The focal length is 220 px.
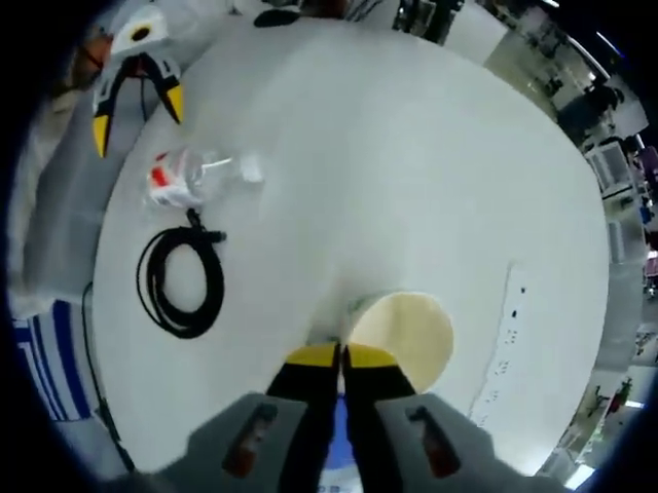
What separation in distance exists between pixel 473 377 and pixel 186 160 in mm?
367

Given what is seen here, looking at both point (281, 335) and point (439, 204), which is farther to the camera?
point (439, 204)

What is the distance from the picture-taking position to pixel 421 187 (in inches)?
8.13

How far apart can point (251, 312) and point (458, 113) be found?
360 millimetres

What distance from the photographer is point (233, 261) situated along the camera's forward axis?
0.184 metres

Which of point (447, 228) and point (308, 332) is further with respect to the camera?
point (447, 228)

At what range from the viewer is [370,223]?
19.7 cm

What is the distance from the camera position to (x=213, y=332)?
0.566 ft

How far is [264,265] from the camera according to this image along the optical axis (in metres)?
0.185

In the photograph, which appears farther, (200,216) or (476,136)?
(476,136)

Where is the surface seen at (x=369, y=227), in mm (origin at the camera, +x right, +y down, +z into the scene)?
(28, -20, 197)

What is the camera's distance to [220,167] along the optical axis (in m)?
0.158

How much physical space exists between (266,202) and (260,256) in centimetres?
5.1

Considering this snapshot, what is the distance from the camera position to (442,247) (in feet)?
0.653

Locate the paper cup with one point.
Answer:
(403, 333)

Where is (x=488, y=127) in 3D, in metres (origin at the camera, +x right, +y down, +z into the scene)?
(0.231, -0.187, 0.233)

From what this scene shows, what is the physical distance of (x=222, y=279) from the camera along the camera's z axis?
0.578 ft

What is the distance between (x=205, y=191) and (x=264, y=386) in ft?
0.624
